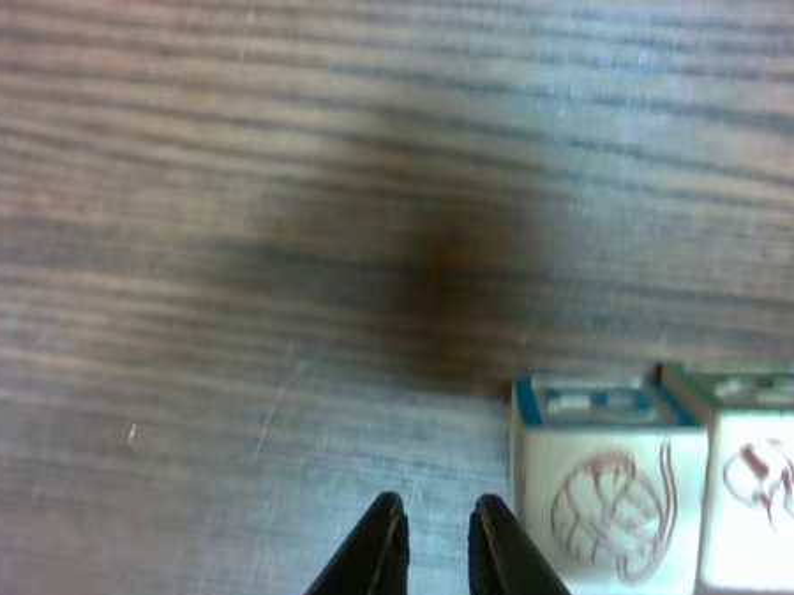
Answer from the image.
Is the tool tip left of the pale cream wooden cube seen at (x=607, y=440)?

Yep.

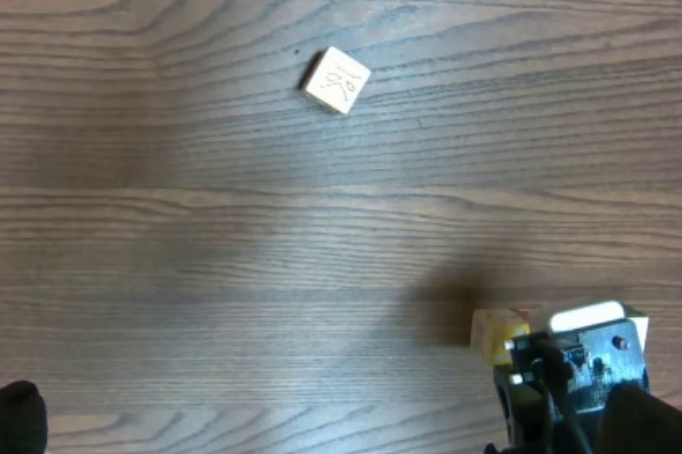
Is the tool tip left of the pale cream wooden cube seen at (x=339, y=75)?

Yep.

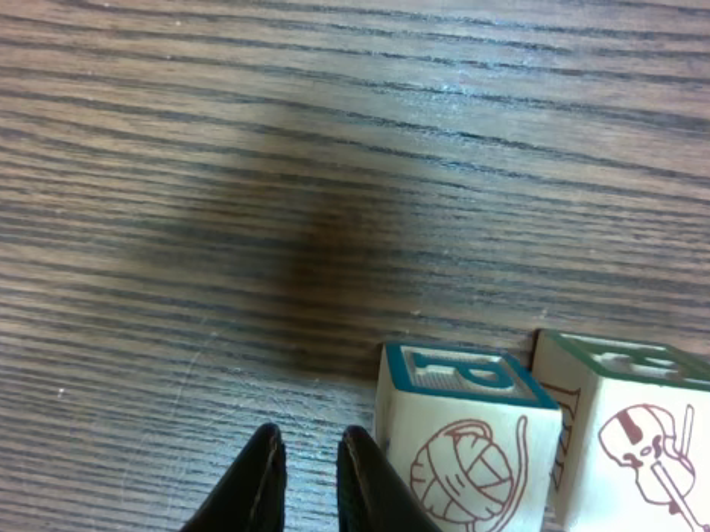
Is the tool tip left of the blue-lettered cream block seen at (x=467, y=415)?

Yep.

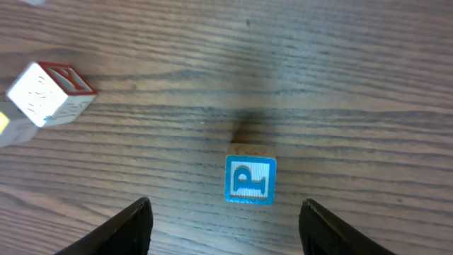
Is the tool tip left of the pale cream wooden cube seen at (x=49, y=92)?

Nope.

